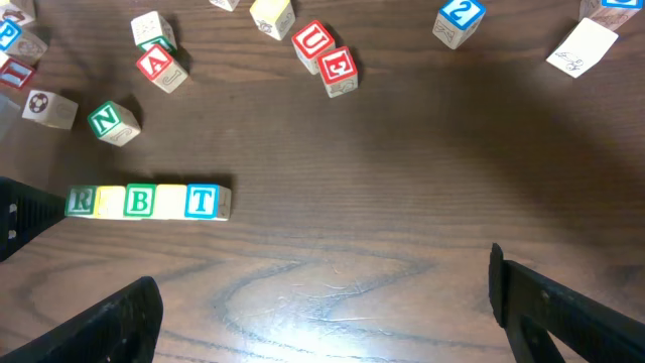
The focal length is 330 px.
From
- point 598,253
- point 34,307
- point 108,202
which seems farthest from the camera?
point 34,307

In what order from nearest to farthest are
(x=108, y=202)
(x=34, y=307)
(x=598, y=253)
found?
(x=598, y=253) → (x=108, y=202) → (x=34, y=307)

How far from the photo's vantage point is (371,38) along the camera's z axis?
0.32m

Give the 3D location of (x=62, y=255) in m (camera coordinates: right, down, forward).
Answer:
(-0.259, 0.076, 0.328)

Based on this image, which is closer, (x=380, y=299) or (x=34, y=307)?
(x=380, y=299)

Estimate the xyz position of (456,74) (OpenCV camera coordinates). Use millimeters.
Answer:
(129, -100, 307)

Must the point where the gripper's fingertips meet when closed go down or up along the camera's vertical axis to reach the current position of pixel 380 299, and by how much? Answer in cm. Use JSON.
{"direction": "down", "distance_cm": 6.8}

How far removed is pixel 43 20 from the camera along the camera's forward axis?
0.38 meters

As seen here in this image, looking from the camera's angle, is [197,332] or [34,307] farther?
[34,307]

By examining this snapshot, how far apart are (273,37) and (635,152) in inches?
13.58

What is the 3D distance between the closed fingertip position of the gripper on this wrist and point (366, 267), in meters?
0.20

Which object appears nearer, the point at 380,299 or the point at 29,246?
the point at 380,299

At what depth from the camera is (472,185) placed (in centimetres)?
28.8

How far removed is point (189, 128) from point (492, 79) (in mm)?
297

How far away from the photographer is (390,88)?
1.027 ft

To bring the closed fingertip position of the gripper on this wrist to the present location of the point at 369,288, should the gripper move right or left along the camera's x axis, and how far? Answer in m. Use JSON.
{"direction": "right", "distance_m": 0.044}

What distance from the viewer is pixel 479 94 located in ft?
0.99

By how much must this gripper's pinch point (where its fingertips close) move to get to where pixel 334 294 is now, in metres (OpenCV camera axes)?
(0.013, 0.066, 0.193)

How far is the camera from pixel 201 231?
0.31 m

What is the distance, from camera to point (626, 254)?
0.863 feet

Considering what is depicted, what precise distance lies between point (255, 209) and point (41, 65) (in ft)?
1.01

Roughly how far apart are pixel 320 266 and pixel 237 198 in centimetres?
10.2

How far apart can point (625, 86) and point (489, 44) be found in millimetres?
119

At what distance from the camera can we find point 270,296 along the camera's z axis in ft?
0.97

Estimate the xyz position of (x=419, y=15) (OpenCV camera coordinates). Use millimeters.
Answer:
(99, -163, 322)

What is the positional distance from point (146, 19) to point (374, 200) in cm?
28.8

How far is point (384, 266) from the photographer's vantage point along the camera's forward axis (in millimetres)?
286
